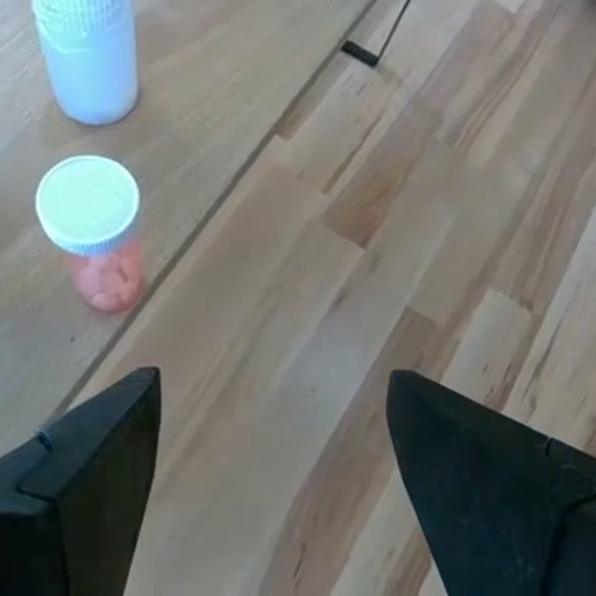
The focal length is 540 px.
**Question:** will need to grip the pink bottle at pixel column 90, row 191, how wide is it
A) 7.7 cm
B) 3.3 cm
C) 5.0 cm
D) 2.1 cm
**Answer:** D) 2.1 cm

